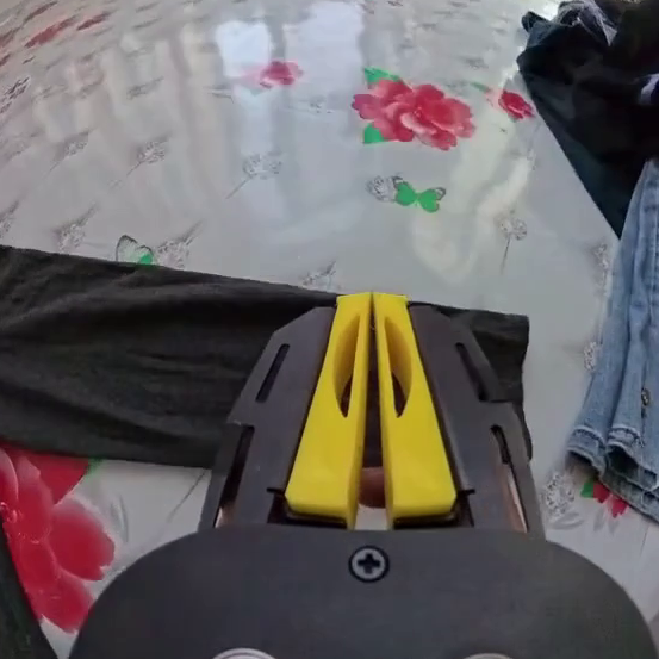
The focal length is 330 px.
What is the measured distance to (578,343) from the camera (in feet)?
0.826

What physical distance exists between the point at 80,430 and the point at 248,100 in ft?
1.254

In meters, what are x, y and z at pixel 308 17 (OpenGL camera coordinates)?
(-0.051, 0.553, -0.434)

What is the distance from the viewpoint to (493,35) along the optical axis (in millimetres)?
472

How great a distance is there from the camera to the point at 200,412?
218mm

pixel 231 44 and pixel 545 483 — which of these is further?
pixel 231 44

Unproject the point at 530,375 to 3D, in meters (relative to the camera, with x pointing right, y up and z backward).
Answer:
(0.164, -0.040, -0.241)

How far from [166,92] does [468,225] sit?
0.415 metres

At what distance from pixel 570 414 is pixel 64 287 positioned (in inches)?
17.42

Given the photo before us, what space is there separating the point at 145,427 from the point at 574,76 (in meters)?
0.670

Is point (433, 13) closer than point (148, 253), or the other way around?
point (148, 253)

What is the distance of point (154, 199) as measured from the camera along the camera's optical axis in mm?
282

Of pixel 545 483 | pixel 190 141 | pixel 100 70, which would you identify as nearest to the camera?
pixel 545 483

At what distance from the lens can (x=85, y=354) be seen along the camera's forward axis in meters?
0.222

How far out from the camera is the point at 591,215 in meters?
0.307

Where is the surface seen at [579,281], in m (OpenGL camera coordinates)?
(0.251, 0.044, -0.274)

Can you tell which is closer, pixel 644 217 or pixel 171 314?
pixel 171 314

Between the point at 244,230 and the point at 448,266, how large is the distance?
0.178m

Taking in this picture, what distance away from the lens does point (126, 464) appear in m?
0.204

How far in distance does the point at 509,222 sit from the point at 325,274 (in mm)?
196

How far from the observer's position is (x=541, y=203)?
30.5cm

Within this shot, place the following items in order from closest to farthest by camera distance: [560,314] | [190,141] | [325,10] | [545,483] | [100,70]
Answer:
[545,483]
[560,314]
[190,141]
[100,70]
[325,10]

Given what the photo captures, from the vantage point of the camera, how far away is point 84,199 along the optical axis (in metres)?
0.282
